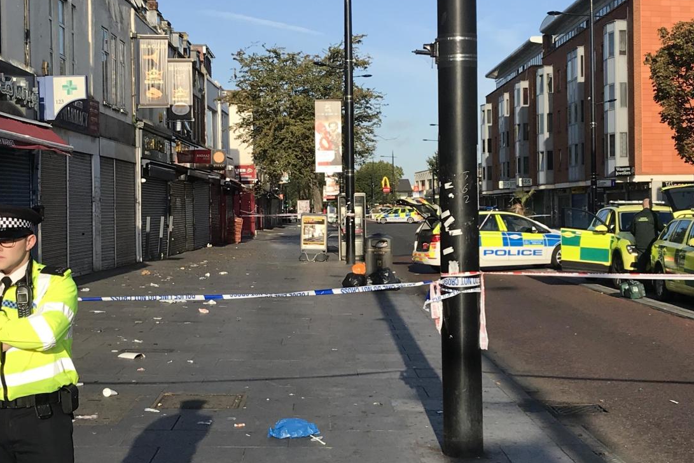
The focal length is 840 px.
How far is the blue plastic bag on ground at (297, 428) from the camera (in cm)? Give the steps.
Edge pixels: (268, 431), (319, 430)
Real size: about 37.9 cm
Size in the image = sqrt((319 - 268)^2 + (431 - 430)^2) = 51 px
Distance from the camera = focal length * real size / size in the image = 840 * 37.9 / 51 = 624.2 cm
